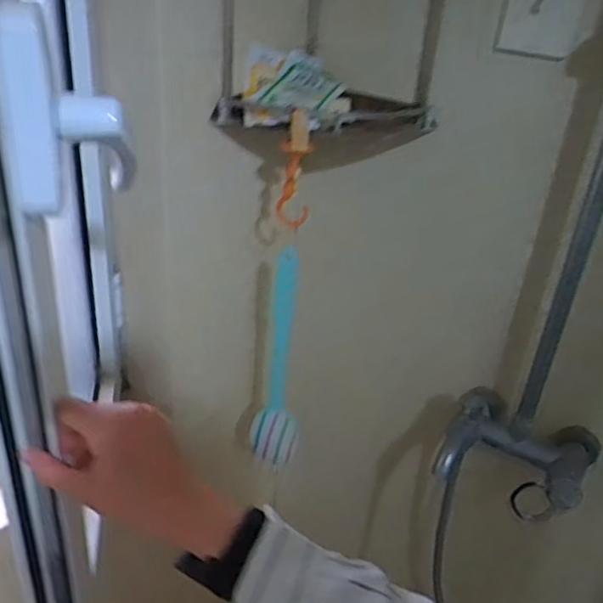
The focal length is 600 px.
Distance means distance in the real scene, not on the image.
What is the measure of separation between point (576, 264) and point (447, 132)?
0.252 m

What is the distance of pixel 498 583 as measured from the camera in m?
1.028

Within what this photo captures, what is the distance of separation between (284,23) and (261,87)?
116 mm

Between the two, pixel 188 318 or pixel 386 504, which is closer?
pixel 188 318

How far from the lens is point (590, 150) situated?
2.506 ft

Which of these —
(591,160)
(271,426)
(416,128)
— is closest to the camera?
(591,160)

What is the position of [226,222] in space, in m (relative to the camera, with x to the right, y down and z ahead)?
(-0.117, -0.124, 0.943)

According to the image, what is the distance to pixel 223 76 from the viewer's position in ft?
2.655

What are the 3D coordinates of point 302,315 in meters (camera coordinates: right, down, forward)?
(0.003, 0.028, 1.200)

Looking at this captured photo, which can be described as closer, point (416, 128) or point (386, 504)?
point (416, 128)

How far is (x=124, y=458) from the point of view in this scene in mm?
435

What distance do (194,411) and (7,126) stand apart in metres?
0.717

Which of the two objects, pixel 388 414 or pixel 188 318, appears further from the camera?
pixel 388 414

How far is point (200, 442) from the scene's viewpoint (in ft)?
3.323

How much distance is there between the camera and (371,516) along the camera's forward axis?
4.086 feet

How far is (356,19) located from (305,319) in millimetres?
546

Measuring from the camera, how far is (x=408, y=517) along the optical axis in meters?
1.199

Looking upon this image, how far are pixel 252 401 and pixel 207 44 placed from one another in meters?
0.627

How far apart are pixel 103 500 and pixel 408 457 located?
81.7 cm

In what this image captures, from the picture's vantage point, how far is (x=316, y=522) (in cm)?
130.0

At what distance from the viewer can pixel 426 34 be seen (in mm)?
862

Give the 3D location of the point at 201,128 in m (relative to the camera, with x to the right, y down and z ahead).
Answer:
(-0.134, -0.232, 0.813)

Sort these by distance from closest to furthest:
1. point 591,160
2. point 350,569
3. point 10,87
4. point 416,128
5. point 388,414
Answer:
point 10,87 → point 350,569 → point 591,160 → point 416,128 → point 388,414
